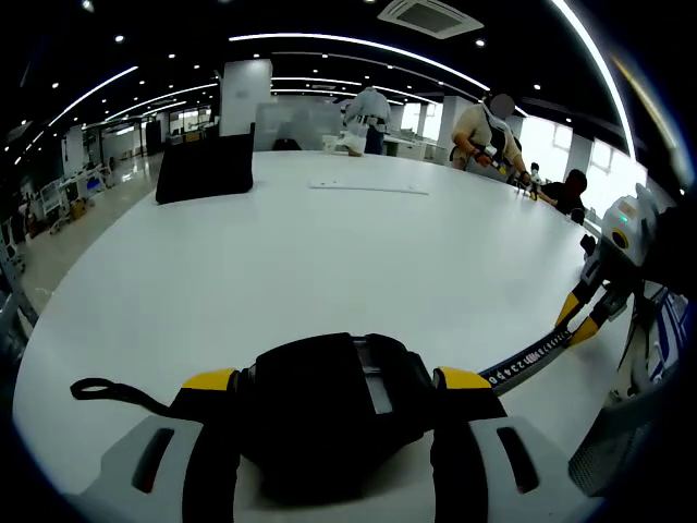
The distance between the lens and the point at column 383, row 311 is 20.5 cm.
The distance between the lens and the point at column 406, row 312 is 20.6 cm.
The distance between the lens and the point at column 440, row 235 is 35.2 cm.
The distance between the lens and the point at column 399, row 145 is 300.6 cm.
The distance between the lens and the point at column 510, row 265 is 30.4 cm.
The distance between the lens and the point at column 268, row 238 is 28.9 cm.
